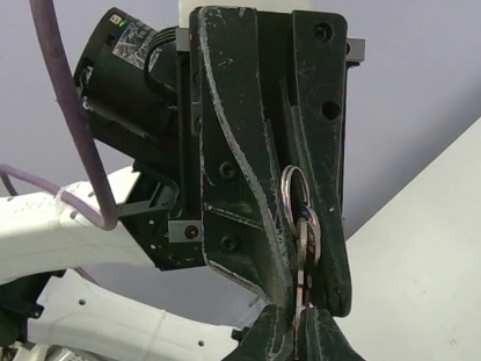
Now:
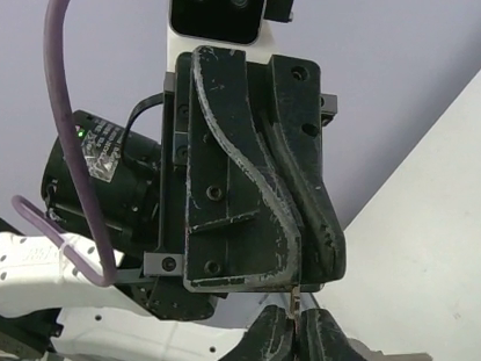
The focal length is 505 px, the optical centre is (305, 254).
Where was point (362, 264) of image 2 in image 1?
[361, 277]
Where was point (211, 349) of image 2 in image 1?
[199, 343]
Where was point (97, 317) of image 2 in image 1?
[81, 301]
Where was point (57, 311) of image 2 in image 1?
[41, 286]
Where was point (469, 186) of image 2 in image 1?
[479, 212]
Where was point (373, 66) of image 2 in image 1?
[395, 81]
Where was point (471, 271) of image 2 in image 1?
[472, 298]
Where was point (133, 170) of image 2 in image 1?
moved
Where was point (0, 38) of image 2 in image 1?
[21, 2]
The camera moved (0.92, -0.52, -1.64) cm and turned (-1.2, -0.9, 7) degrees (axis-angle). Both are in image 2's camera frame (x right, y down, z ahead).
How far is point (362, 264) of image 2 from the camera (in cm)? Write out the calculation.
In image 1: (361, 277)
Lens distortion: small
With the camera's turn undone = (361, 277) rotated by (1.2, 0.9, -7) degrees = (371, 259)
Shift in x = 371 - 362 = 9 px, too small to triangulate
Depth by eye ≈ 72.7 cm
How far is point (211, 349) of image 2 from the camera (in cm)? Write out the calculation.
In image 1: (199, 343)
Lens distortion: small
With the camera's turn undone = (199, 343) rotated by (1.2, 0.9, -7) degrees = (219, 344)
Shift in x = 219 - 211 = 8 px, too small to triangulate
Depth by eye ≈ 52.4 cm
